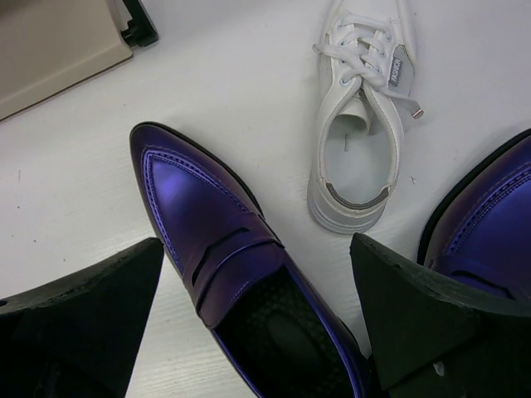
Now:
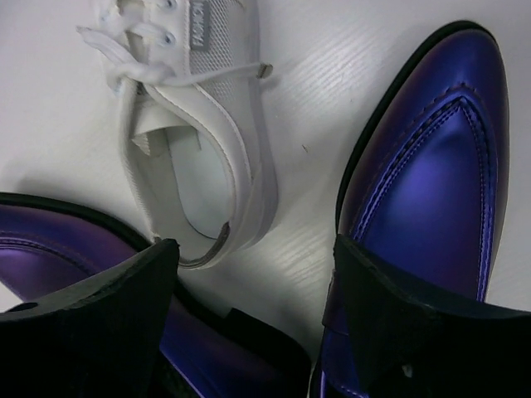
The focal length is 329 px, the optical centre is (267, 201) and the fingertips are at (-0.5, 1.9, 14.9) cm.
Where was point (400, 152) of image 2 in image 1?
[503, 186]
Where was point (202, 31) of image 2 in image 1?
[396, 74]
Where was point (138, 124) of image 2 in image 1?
[344, 108]
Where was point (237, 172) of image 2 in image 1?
[398, 159]
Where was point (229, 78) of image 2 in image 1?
[403, 106]
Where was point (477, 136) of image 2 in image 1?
out of view
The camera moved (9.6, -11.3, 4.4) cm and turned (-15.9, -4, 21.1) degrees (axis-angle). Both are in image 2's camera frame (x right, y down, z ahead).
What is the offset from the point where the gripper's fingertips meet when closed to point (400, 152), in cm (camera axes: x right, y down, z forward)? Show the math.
In image 1: (503, 186)
Lens distortion: small
Without the rotation = (503, 186) rotated by (15.9, 4, -21.1) degrees = (522, -16)
Disparity in y = -16 − 152 = -168 px
Pixels from centre = -16 − 201 = -217 px
Depth = (focal length × move down − pixels from centre × move ahead) / disparity = (329 × (-11.3) − (-217) × 4.4) / (-168) = (-3717.7 − (-954.8)) / (-168) = -2762.9 / (-168) = 16.4 cm
Right of the camera = (x − centre x) × depth / focal length = (400 − 267) × 16.4 / 329 = 6.6 cm
Down from the camera = (y − centre y) × depth / focal length = (152 − 201) × 16.4 / 329 = -2.4 cm
From the fingertips = (right, down, depth) − fingertips = (6.6, -2.4, 16.4) − (-0.5, 1.9, 14.9) = (7.1, -4.3, 1.5) cm
Is that point where the fingertips would close? no
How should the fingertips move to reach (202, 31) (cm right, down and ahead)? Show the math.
In image 1: (396, 74)
Lens distortion: small
Without the rotation = (396, 74) rotated by (15.9, 4, -21.1) degrees = (364, -106)
Disparity in x = 364 − 202 = 162 px
Pixels from centre = 364 − 267 = 97 px
Depth = (focal length × move right − pixels from centre × move ahead) / disparity = (329 × 9.6 − 97 × 4.4) / 162 = (3158.4 − 426.8) / 162 = 2731.6 / 162 = 16.9 cm
Right of the camera = (x − centre x) × depth / focal length = (202 − 267) × 16.9 / 329 = -3.3 cm
Down from the camera = (y − centre y) × depth / focal length = (31 − 201) × 16.9 / 329 = -8.7 cm
From the fingertips = (right, down, depth) − fingertips = (-3.3, -8.7, 16.9) − (-0.5, 1.9, 14.9) = (-2.8, -10.6, 2.0) cm
Is that point where the fingertips would close? no
